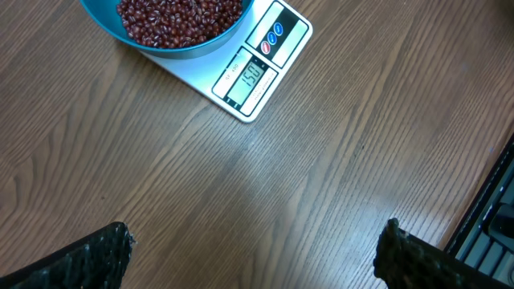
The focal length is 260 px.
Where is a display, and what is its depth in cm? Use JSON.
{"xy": [250, 76], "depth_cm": 31.4}
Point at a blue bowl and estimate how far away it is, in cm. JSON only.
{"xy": [182, 53], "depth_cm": 24.2}
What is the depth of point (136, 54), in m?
0.32
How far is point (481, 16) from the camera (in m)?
0.37
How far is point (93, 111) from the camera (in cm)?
31.4
